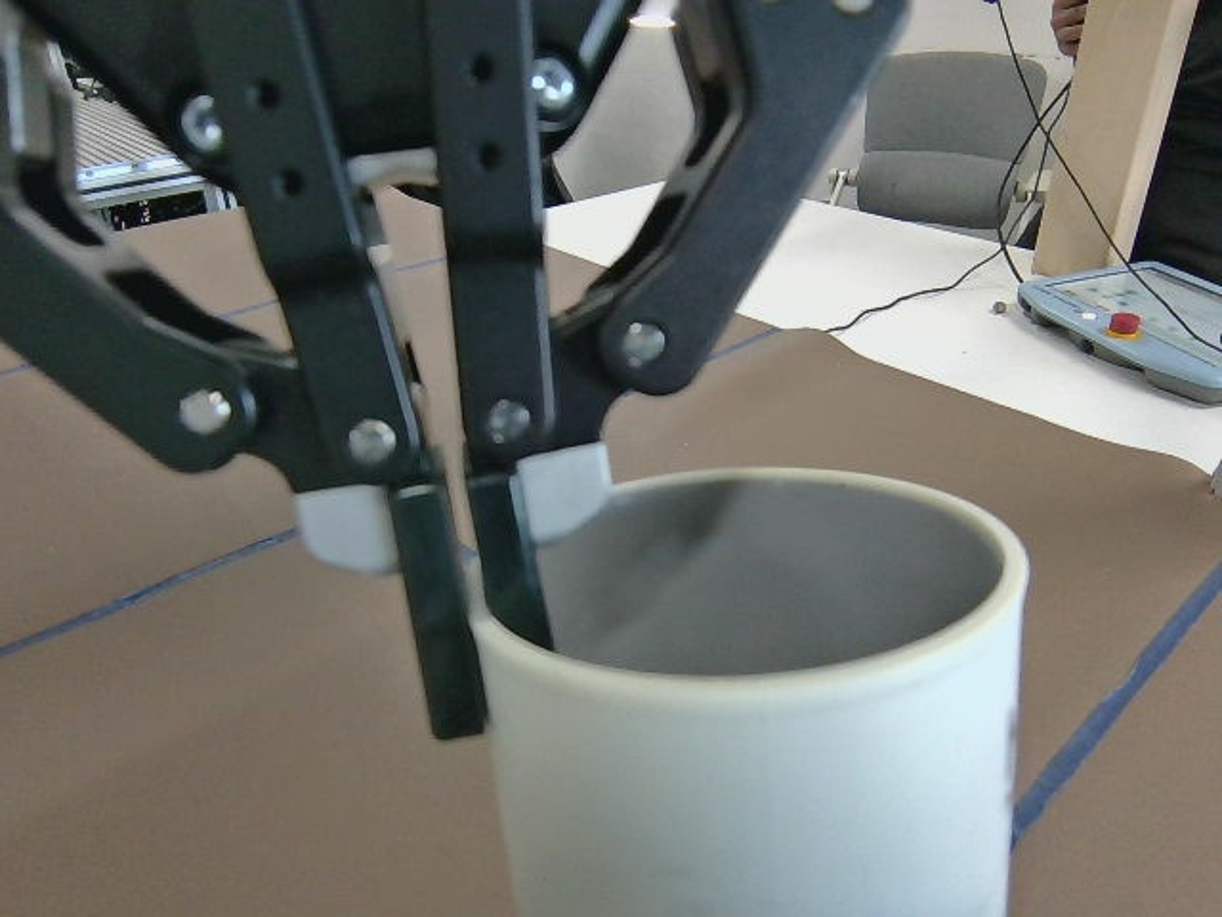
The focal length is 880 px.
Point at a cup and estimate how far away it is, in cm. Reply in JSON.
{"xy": [766, 721], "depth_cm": 10.4}
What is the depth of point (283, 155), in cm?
9.6
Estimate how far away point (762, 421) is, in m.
0.658
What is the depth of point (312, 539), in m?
0.117
